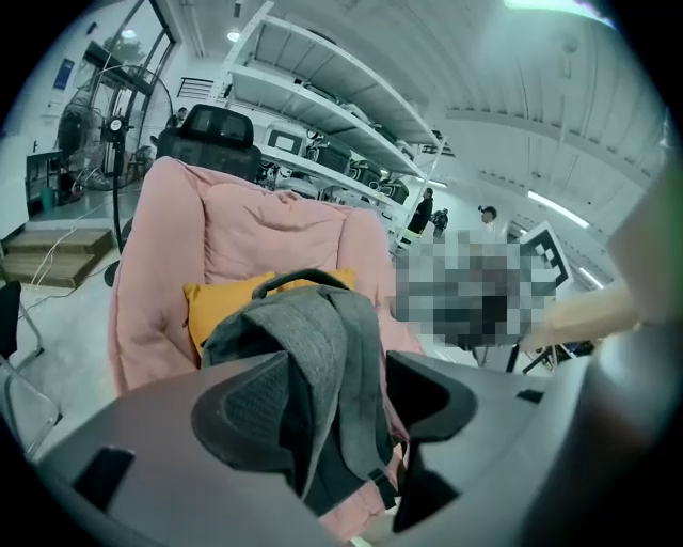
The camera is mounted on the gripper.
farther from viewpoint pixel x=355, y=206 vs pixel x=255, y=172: Pixel x=355, y=206.
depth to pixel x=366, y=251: 0.50 m.
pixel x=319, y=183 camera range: 2.11 m.
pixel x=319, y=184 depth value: 2.13 m.
